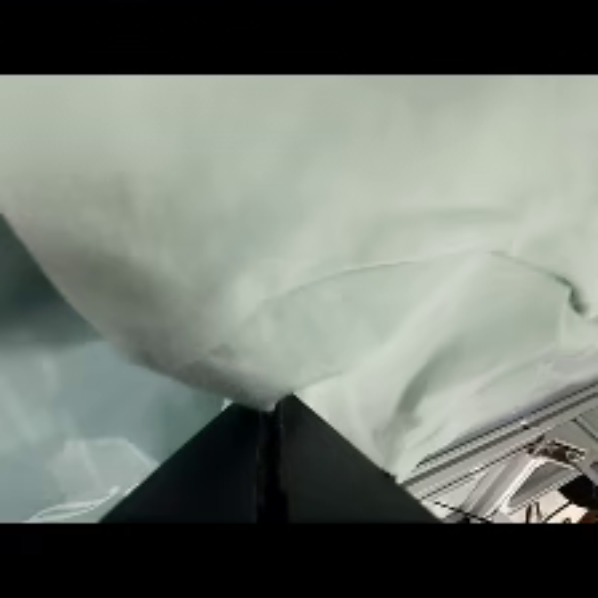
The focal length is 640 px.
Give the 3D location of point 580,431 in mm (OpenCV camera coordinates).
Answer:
(211, 85, 448)

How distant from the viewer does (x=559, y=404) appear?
1.420 feet

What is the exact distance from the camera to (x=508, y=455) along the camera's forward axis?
0.421 m

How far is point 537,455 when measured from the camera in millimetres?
442

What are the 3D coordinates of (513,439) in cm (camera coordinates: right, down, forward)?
(15.0, 8.3, 40.8)

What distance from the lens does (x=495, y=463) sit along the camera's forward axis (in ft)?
1.376

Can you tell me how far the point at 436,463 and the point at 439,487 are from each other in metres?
0.033

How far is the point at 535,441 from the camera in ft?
1.411

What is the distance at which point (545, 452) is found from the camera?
444 millimetres

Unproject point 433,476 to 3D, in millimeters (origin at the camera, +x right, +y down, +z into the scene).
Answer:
(92, 99, 380)

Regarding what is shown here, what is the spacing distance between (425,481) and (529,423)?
90mm

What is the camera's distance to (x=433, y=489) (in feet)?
1.295

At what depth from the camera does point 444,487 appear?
16.03 inches

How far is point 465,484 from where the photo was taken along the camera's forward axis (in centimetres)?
43.7
